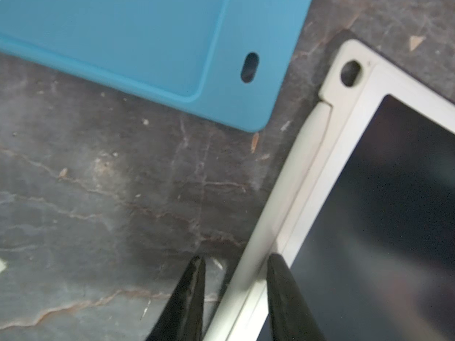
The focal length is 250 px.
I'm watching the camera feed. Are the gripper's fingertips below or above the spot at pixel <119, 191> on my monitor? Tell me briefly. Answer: The gripper's fingertips appear below the spot at pixel <119, 191> in the shot.
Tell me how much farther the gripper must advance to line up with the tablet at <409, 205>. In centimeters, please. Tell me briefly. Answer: Still 0.9 centimetres.
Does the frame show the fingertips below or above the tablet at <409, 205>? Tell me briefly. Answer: In the frame, the fingertips are below the tablet at <409, 205>.
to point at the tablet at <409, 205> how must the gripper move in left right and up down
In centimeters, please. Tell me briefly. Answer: Translate 6.7 centimetres to the right and 2.3 centimetres up.
